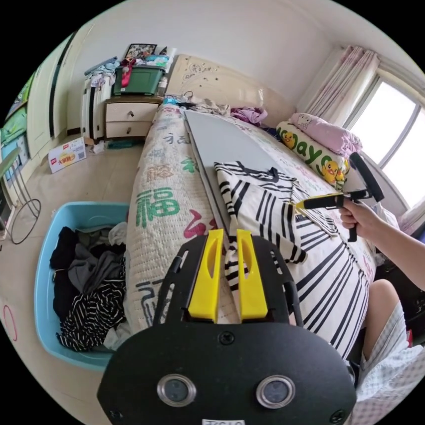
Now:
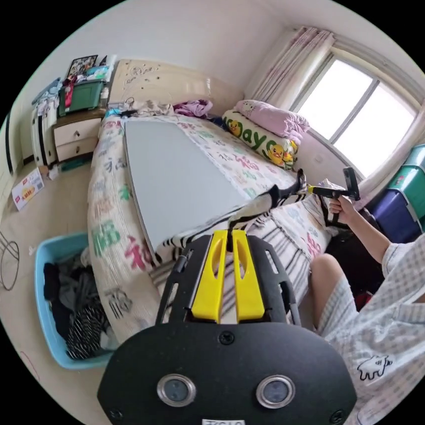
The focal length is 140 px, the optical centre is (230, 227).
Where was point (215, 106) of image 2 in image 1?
[269, 116]
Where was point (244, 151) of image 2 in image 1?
[300, 163]
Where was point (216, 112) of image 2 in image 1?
[268, 123]
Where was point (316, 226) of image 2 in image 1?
[368, 251]
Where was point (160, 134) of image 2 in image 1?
[221, 127]
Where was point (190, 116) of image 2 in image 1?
[245, 122]
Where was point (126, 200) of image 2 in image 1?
[191, 173]
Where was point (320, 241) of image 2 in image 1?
[373, 267]
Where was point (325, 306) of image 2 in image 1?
[380, 335]
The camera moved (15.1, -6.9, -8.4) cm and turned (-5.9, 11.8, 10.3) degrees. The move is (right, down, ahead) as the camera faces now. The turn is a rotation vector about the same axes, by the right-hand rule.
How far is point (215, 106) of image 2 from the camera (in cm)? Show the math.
Same point in image 1: (269, 116)
Lens distortion: too large to triangulate
Estimated depth ≈ 167.4 cm
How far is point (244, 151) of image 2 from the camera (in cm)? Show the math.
Same point in image 1: (300, 163)
Lens distortion: too large to triangulate
Estimated depth ≈ 123.5 cm
